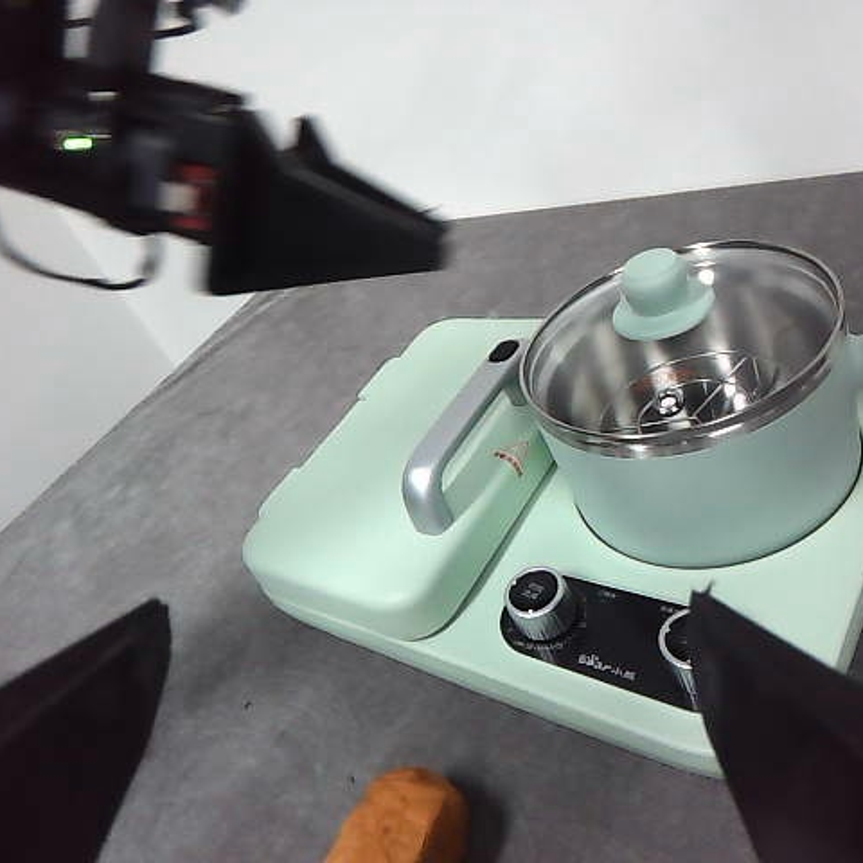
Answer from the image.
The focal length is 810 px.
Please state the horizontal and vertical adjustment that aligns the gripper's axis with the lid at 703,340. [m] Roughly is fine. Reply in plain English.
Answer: Aligning the claw with the lid at 703,340 in the gripper's own frame takes 0.14 m right and 0.03 m down.
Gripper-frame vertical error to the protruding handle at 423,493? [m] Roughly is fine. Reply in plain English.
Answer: The up/down offset of the protruding handle at 423,493 from the tool axis, in the gripper's frame, is 0.12 m down.
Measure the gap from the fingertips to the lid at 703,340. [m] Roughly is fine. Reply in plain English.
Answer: The lid at 703,340 is located 0.32 m from the end effector's fingertips.
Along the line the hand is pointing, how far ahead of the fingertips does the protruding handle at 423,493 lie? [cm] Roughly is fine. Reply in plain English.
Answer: Only counting the approach direction, the protruding handle at 423,493 is forward of the fingertip plane by 30 cm.
